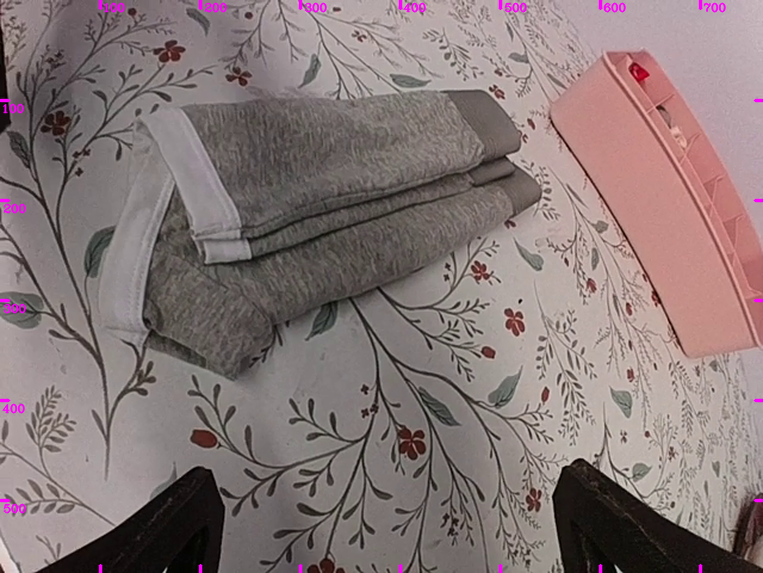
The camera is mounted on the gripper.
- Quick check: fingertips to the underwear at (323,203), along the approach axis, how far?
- 0.106m.
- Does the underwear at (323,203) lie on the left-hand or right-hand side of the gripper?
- Left.
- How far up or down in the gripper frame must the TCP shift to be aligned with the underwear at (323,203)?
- Up by 0.046m.
